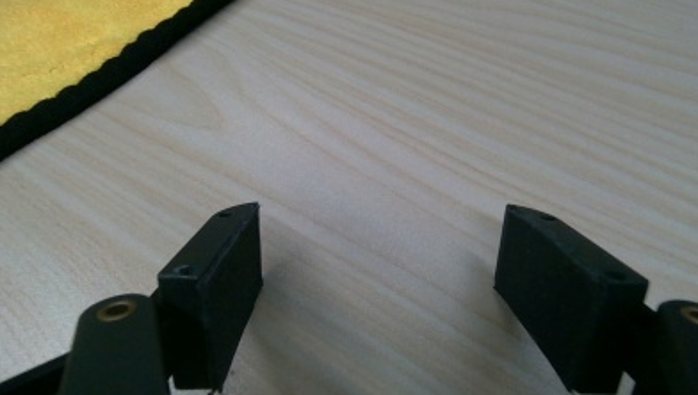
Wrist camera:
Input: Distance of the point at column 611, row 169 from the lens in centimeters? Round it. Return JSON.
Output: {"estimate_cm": 13}
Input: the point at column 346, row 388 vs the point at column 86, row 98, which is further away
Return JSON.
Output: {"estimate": "point at column 86, row 98"}
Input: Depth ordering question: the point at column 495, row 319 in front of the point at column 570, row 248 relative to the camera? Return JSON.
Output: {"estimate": false}
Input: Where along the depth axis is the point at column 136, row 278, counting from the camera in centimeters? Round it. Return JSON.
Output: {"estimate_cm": 11}
